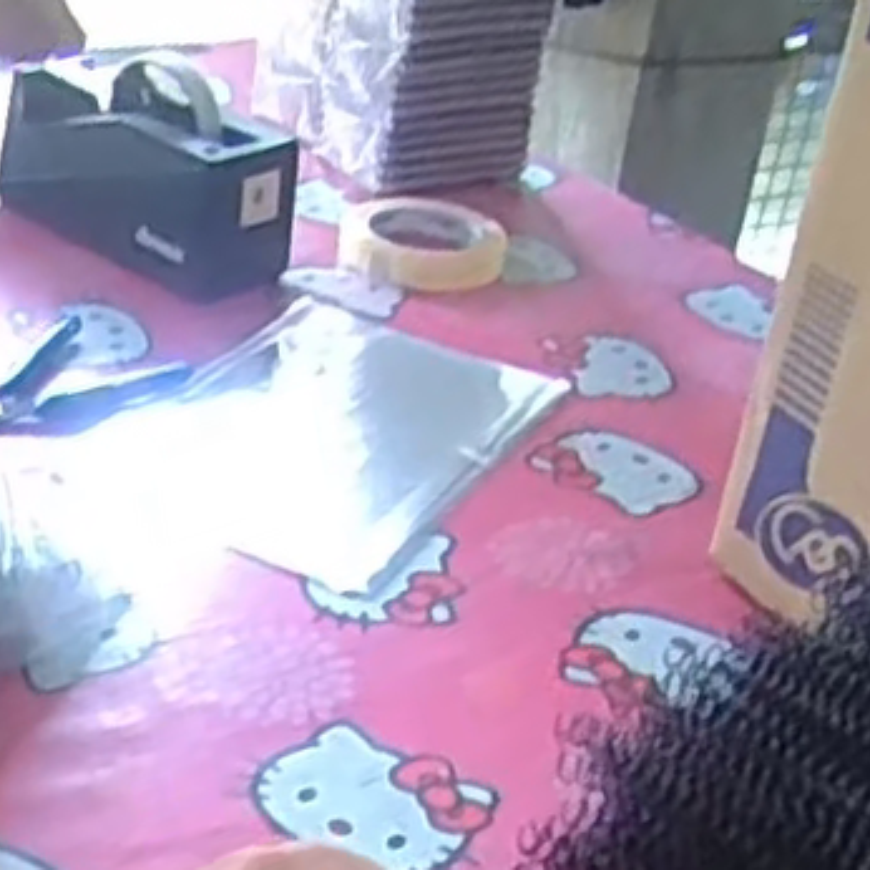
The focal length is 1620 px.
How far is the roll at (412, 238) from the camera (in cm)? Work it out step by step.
Opposite edges: (338, 233), (505, 256)
Real size ≈ 11.1 cm
Size in pixels = √((505 - 338)² + (256 - 233)²) = 169 px
Distance from the camera = focal length × real size / size in pixels = 1620 × 11.1 / 169 = 106.4 cm
